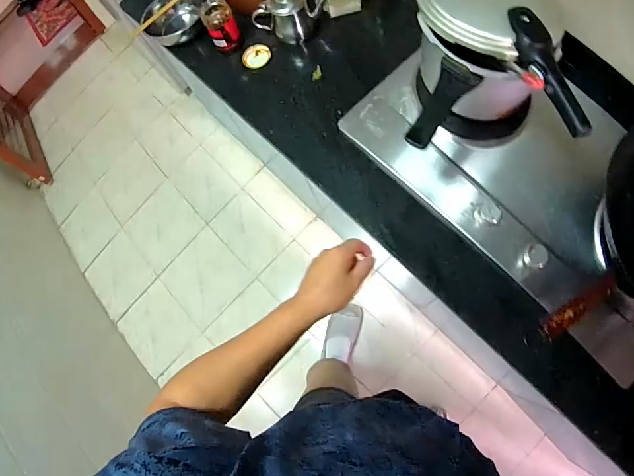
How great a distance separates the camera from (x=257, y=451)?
0.252 metres

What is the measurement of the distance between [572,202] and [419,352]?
0.819 m

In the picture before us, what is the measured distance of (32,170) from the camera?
65.68 inches

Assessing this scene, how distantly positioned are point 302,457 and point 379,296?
3.642 ft

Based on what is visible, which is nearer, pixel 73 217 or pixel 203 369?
pixel 203 369

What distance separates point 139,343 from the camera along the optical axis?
1.493 meters

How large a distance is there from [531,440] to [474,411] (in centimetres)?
23.2

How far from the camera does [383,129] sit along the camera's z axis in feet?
2.359

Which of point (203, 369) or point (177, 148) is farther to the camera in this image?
point (177, 148)

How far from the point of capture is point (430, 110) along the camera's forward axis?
1.653 ft

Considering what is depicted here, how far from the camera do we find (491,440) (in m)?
1.169

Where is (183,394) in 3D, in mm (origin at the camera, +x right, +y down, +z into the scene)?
(-144, 171, 401)

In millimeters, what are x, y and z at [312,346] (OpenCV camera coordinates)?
(-18, 410, 1502)

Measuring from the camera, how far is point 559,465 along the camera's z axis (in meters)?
1.021

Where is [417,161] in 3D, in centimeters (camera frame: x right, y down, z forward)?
(18.4, -14.0, 72.0)

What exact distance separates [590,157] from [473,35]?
32.2cm

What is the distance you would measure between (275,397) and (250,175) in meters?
0.846

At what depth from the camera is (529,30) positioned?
18.25 inches

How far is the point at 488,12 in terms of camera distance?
0.479 m

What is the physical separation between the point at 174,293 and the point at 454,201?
1.168m
